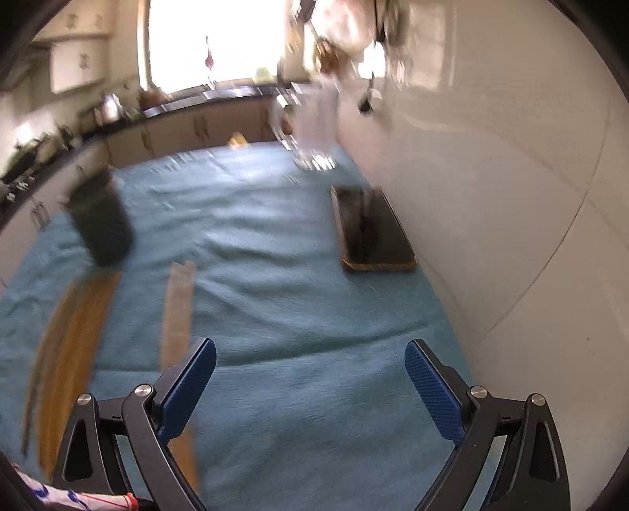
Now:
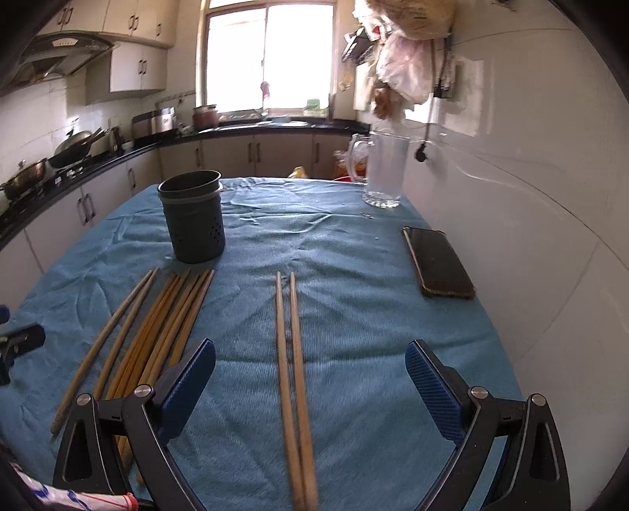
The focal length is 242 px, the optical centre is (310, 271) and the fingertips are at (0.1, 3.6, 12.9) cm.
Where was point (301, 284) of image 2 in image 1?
[201, 275]
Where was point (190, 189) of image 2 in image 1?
[82, 194]
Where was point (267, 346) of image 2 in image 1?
[158, 353]
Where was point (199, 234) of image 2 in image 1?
[103, 236]
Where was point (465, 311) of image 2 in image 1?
[401, 289]
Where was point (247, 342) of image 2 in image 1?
[141, 349]
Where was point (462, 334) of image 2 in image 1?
[394, 321]
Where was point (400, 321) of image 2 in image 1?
[308, 310]
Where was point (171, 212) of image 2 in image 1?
[73, 220]
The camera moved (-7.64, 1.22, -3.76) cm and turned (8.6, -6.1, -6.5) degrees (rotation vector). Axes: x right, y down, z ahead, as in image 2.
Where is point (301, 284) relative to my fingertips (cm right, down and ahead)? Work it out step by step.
In image 1: (201, 275)
Lens distortion: too large to triangulate
Estimated depth ≈ 26.6 cm
Right of the camera = (x - centre x) * depth / focal length = (301 - 310) * 26.6 / 242 = -1.0 cm
Down from the camera = (y - centre y) * depth / focal length = (284 - 271) * 26.6 / 242 = 1.4 cm
Offset = (right, down, depth) - fingertips = (-1.0, 1.4, 26.6) - (0.1, 3.6, 12.9) = (-1.1, -2.2, 13.7) cm
If I closed now, would that point be between the fingertips? no
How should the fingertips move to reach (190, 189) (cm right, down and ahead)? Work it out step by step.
In image 1: (82, 194)
Lens distortion: too large to triangulate
Estimated depth ≈ 22.8 cm
Right of the camera ≈ -13.0 cm
Down from the camera ≈ -8.9 cm
Offset = (right, down, depth) - fingertips = (-13.0, -8.9, 22.8) - (0.1, 3.6, 12.9) = (-13.1, -12.5, 9.9) cm
If I closed now, would that point be between the fingertips? no
